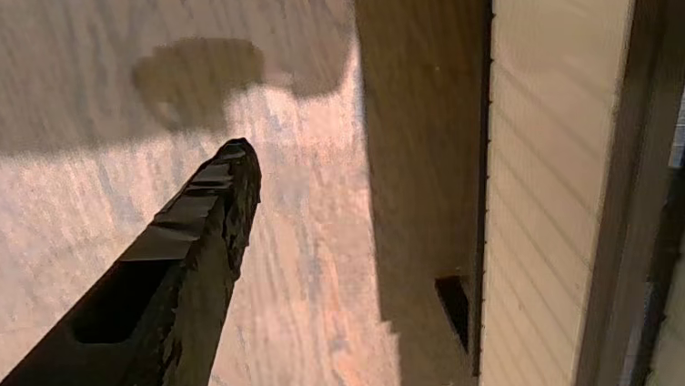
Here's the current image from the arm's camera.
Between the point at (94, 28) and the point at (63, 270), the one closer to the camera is the point at (94, 28).
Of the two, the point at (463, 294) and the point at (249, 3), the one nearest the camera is the point at (249, 3).
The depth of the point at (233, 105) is 39.6 centimeters.
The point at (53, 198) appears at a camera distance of 41.1 centimeters.
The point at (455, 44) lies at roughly 39.6 centimeters from the camera.
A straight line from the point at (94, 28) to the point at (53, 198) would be 11.8 centimeters long.
